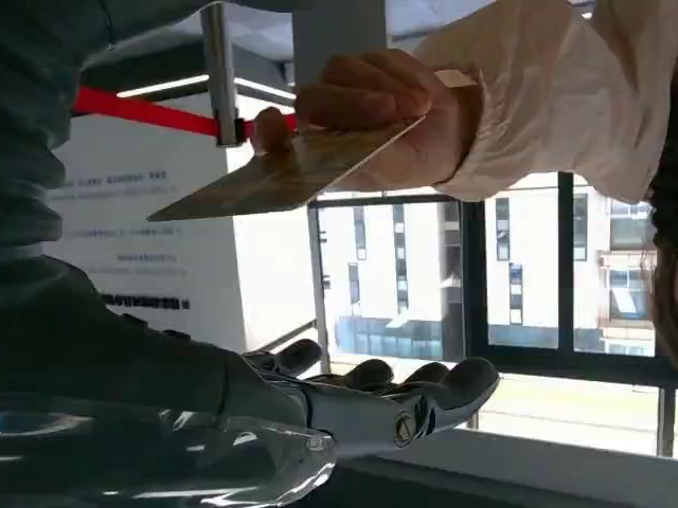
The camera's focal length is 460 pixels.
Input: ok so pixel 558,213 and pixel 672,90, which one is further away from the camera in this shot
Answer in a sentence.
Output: It's pixel 558,213.
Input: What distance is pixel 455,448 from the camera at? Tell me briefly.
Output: Roughly 3.14 metres.
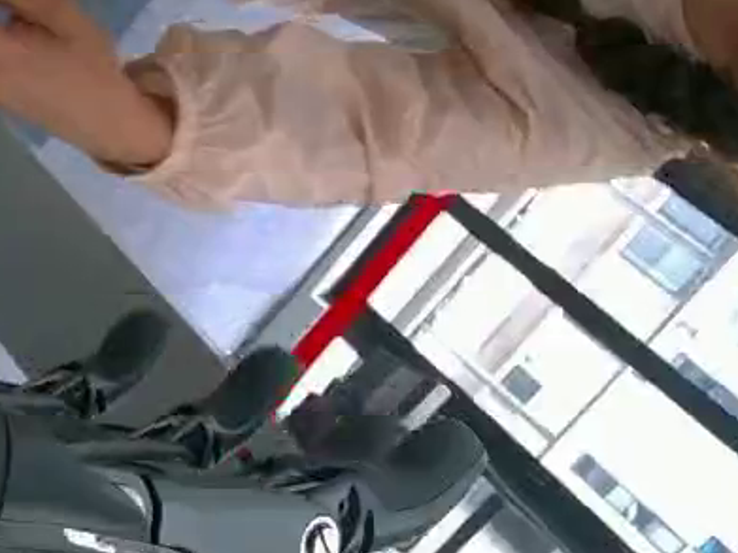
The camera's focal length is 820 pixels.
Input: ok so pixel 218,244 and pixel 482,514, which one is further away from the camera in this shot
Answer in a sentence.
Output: It's pixel 482,514.
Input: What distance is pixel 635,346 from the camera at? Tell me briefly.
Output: Roughly 3.26 metres.
